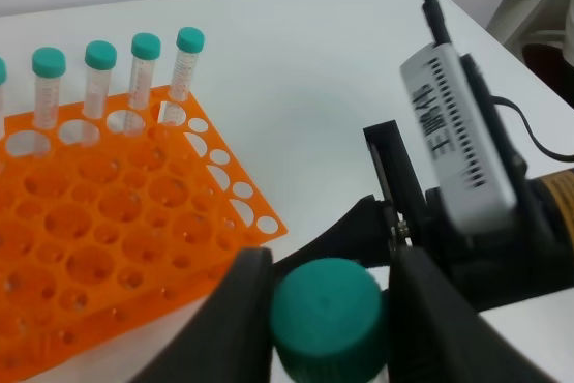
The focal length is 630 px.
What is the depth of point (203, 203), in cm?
45.4
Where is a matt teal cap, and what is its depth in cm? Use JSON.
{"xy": [327, 326], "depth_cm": 10.5}
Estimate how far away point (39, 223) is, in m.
0.392
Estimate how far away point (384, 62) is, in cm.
69.8
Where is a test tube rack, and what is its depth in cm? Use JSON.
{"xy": [81, 239], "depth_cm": 39.4}
